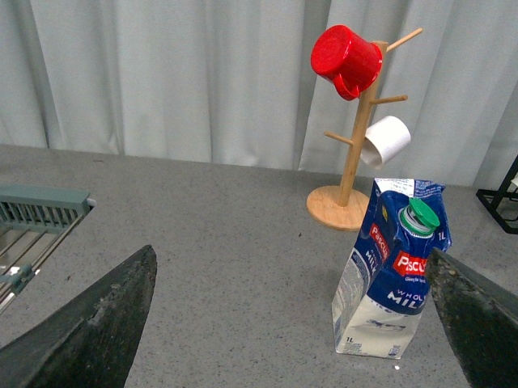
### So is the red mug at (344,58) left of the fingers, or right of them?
right

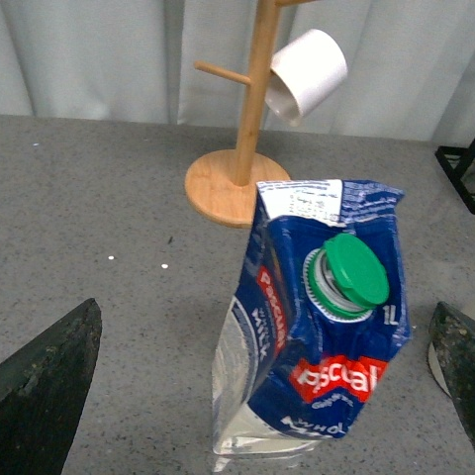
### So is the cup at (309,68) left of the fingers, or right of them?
right

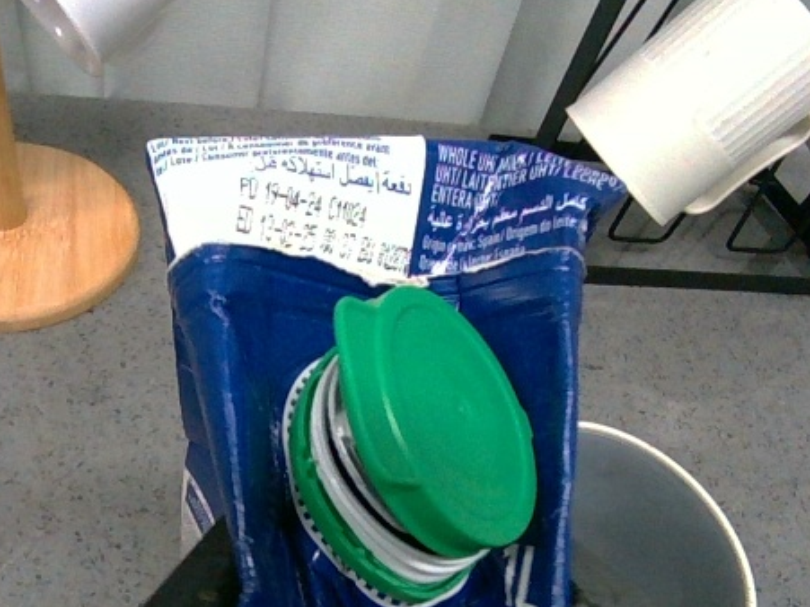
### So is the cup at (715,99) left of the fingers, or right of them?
right

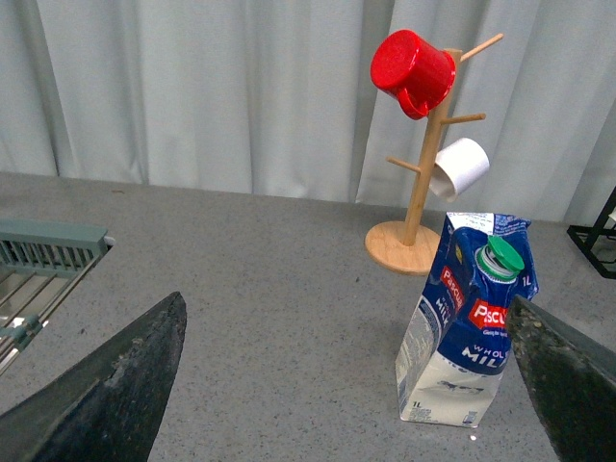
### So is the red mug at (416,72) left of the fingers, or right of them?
right

